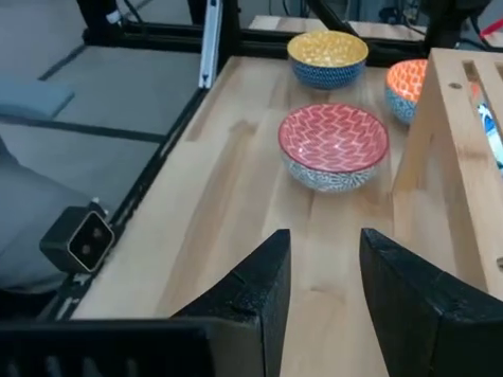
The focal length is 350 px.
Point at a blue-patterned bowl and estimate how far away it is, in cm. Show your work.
Position in the image: (326, 52)
Endpoints: (290, 60), (364, 60)
Apparent size = 364 - 290 = 74 px
Real size: about 11.1 cm
Depth = focal length * real size / apparent size = 350 * 11.1 / 74 = 52.5 cm
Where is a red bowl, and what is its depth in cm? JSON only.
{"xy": [334, 137], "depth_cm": 43.6}
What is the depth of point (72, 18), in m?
2.902
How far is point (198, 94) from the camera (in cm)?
53.1
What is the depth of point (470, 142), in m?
0.194
